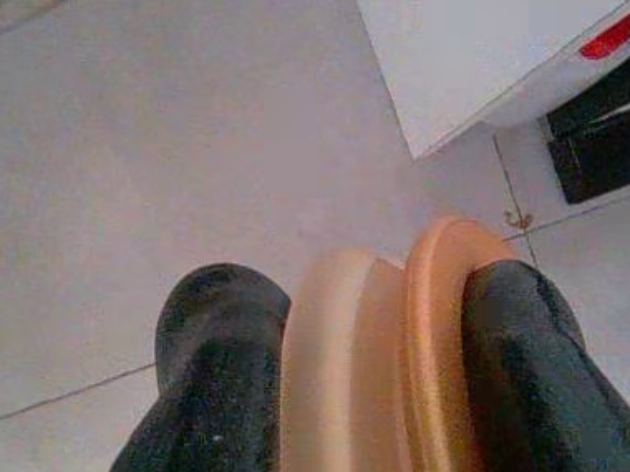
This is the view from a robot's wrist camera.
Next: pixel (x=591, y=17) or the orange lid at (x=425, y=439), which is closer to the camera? The orange lid at (x=425, y=439), by the look of it.
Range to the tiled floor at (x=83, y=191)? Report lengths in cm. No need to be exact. 66cm, roughly.
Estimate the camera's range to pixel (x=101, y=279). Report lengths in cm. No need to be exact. 66cm, roughly.
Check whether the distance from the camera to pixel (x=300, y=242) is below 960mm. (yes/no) Yes
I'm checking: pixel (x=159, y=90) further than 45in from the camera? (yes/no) No
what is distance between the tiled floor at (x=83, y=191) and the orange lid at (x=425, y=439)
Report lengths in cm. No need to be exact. I get 64cm.
